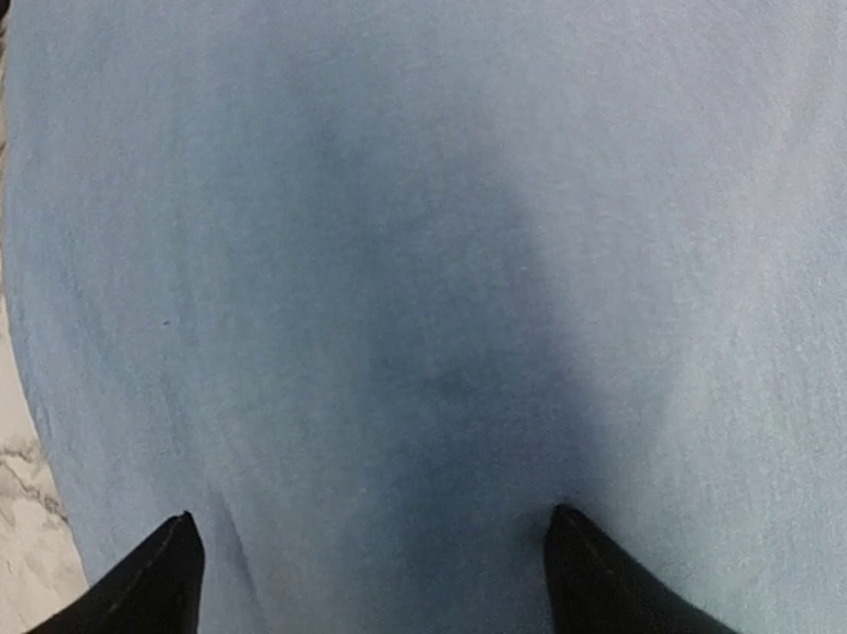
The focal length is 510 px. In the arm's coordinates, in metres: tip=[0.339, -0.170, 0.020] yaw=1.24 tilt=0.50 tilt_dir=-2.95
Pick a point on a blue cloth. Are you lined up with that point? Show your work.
Blue cloth: at (426, 219)
Where the gripper would land: (389, 520)
Error right in the image ≈ 0.009 m
Error up in the image ≈ 0.064 m
Image right, in the arm's axes = (cos(yaw), sin(yaw)) = (cos(1.24), sin(1.24)) = (0.325, 0.946)
Image up, in the arm's axes = (-sin(yaw), cos(yaw)) = (-0.946, 0.325)
Move = error right × image right + error up × image up = 0.009 × (0.325, 0.946) + 0.064 × (-0.946, 0.325) = (-0.058, 0.029) m
Target = tip + move = (0.339, -0.170) + (-0.058, 0.029) = (0.281, -0.141) m
Length of the move = √((-0.058)² + 0.029²) = 0.065 m
Lined up (within 0.02 m)? 0.065 ≥ 0.02, so no
